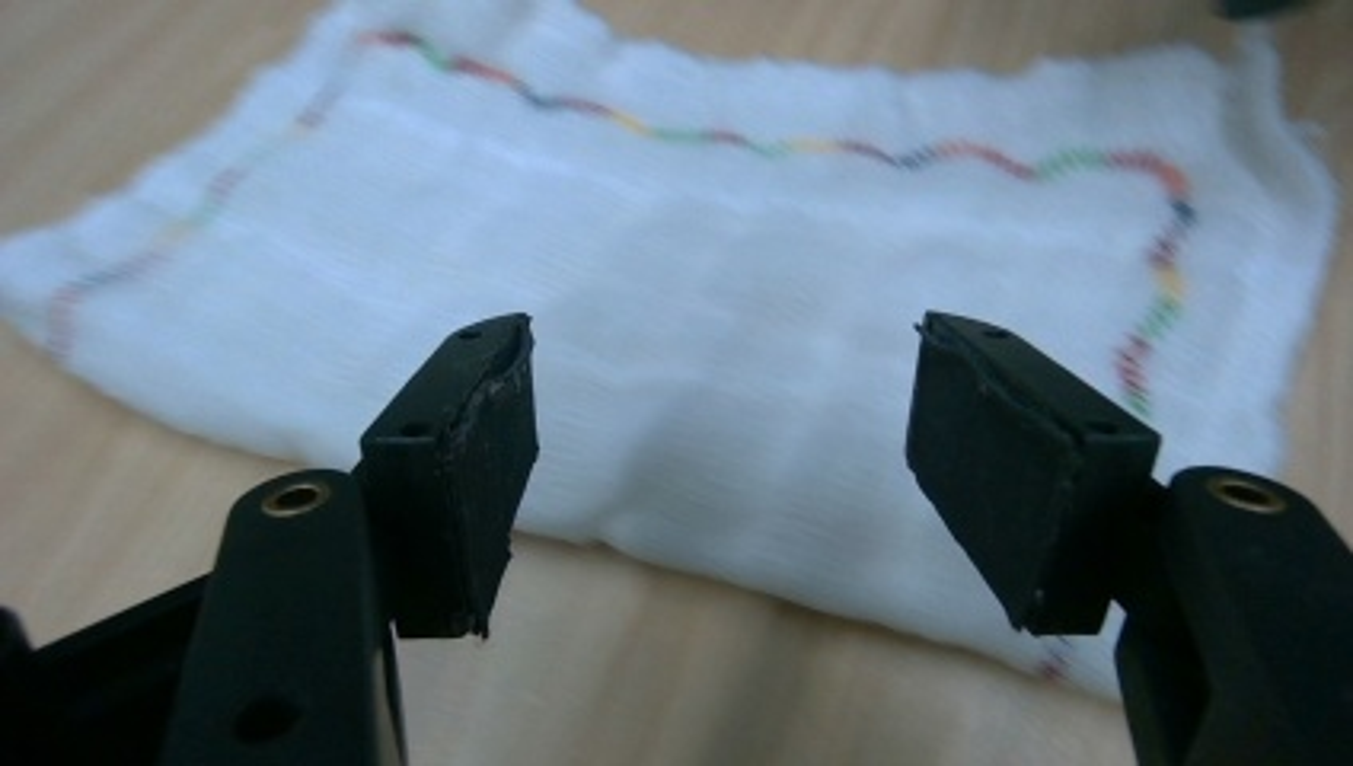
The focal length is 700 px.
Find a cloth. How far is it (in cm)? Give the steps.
Position in the image: (486, 161)
Edges: (239, 99), (1281, 392)
Size in the image = sqrt((1281 - 239)^2 + (392 - 99)^2) = 1082 px
Physical size: about 28.9 cm
Depth = focal length * physical size / size in the image = 700 * 28.9 / 1082 = 18.7 cm
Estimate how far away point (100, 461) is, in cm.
16.4
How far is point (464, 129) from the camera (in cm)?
20.2
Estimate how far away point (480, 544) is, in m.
0.078
